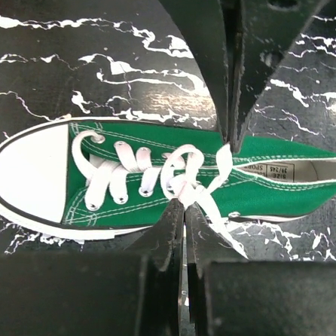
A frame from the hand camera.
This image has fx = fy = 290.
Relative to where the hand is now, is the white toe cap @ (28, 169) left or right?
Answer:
left
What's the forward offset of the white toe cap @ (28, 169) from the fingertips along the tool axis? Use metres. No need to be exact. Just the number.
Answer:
0.04
